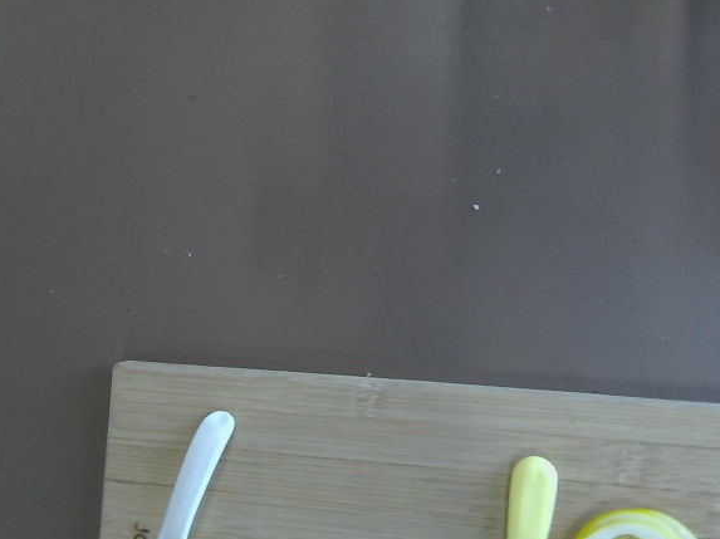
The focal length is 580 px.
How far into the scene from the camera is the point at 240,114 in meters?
0.341

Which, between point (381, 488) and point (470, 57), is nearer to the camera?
point (381, 488)

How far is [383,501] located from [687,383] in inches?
6.72

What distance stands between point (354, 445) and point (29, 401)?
0.645ft

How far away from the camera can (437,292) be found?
32.0 cm

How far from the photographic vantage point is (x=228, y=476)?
1.016 ft

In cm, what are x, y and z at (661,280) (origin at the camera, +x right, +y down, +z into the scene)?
(16.0, 0.6, 30.6)

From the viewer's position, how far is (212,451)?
0.297m

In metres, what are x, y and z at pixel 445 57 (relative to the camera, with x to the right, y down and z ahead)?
(0.048, -0.120, 0.329)

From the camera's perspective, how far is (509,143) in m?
0.321

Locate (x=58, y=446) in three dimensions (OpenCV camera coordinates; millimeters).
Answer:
(-175, 103, 340)

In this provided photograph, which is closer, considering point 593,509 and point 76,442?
point 593,509

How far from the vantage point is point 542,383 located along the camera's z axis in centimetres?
31.0

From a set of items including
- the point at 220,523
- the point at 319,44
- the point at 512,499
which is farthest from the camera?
the point at 319,44

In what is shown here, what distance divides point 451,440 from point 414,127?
172 mm

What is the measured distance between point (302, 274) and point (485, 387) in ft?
0.387

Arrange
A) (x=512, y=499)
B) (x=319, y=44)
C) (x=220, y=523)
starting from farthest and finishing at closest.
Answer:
1. (x=319, y=44)
2. (x=220, y=523)
3. (x=512, y=499)

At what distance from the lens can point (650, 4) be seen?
317mm

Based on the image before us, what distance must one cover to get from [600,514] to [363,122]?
241 mm

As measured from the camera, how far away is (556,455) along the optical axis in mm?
291

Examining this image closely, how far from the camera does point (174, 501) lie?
0.966 feet

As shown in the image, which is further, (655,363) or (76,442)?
(76,442)

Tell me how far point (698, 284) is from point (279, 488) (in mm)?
246
